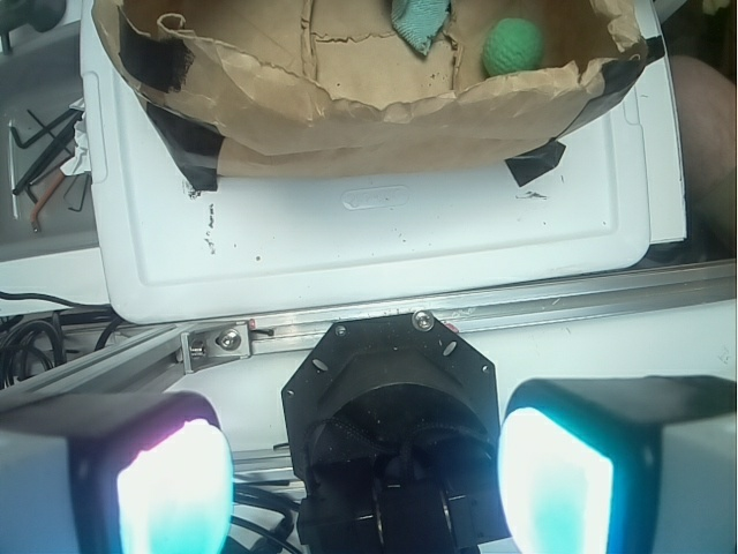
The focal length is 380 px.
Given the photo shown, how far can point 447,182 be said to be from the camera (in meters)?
0.263

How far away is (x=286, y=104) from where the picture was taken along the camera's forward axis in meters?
0.135

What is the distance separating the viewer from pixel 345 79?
0.250 m

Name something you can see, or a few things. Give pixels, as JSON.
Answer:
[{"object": "blue cloth", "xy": [419, 23]}, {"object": "green ball", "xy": [513, 47]}, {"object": "black base mount", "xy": [386, 380]}, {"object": "aluminium rail", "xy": [462, 307]}]

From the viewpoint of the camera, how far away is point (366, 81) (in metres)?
0.250
